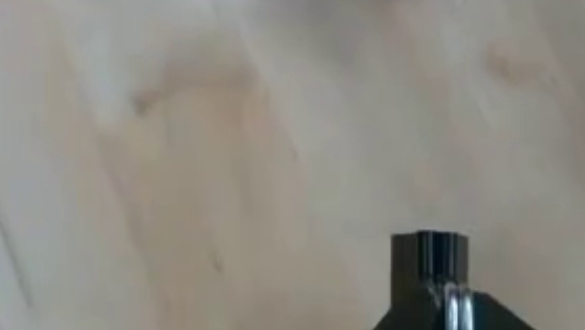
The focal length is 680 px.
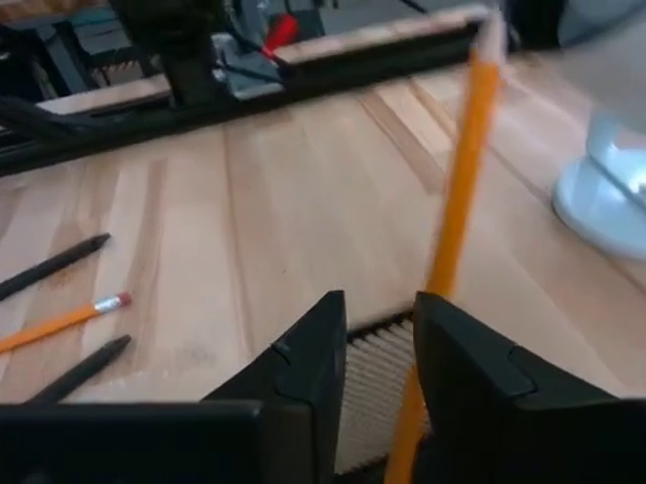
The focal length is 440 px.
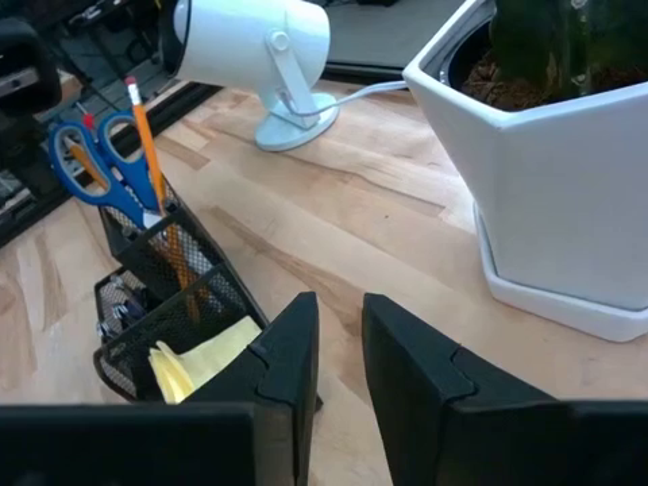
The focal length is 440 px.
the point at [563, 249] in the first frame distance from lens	14.7 centimeters
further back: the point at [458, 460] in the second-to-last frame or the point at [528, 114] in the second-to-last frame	the point at [528, 114] in the second-to-last frame
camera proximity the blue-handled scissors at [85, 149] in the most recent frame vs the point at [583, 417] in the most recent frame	the point at [583, 417] in the most recent frame
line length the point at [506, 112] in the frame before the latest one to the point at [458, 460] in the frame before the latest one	37.6 centimeters
